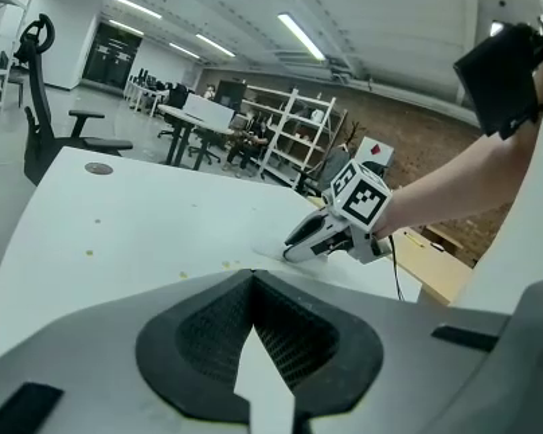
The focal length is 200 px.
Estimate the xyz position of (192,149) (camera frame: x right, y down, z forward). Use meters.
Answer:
(-1.417, -1.188, 3.357)

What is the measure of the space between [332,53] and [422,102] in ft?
6.307

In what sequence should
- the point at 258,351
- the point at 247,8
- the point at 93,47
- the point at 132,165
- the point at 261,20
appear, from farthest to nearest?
the point at 93,47 → the point at 261,20 → the point at 247,8 → the point at 132,165 → the point at 258,351

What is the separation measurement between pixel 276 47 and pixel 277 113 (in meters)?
1.564

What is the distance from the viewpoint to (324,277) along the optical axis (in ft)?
1.271

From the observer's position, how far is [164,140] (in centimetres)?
326.5

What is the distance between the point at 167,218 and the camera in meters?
0.318

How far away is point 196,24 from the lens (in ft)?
11.555

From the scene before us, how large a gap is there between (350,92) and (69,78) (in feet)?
23.417

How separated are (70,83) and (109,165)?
656.0cm

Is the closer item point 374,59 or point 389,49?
point 389,49

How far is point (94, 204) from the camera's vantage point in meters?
0.244

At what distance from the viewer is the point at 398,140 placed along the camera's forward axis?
3.255 metres

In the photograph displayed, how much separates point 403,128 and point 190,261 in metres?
4.172

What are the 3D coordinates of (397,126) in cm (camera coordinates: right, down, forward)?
(235.4, -154.3, 324.2)

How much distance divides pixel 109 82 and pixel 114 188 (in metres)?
6.779

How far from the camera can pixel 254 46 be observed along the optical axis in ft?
13.072

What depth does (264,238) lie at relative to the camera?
1.378ft

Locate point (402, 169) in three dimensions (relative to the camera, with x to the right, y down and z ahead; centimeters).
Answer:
(232.2, -73.8, 326.2)

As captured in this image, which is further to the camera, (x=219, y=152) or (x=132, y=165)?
(x=219, y=152)

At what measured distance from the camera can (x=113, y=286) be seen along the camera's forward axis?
0.575 ft

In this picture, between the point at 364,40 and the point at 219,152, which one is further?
the point at 219,152

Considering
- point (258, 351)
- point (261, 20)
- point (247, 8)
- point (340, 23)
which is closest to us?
point (258, 351)
